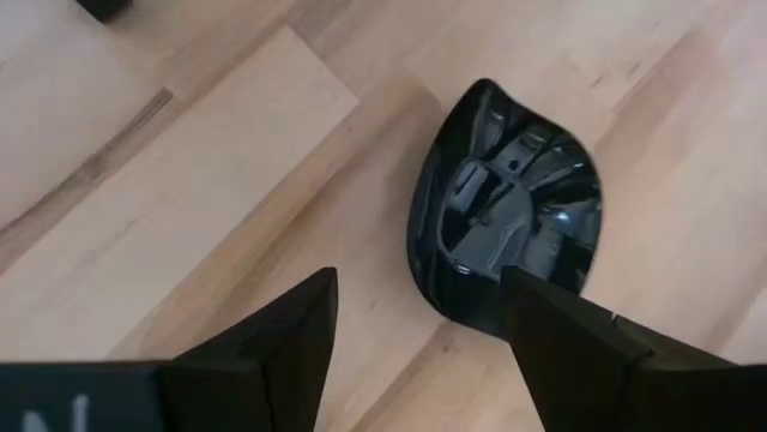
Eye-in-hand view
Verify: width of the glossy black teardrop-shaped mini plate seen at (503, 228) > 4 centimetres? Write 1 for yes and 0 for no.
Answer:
1
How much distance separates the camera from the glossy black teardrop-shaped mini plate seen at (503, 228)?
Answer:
144 millimetres
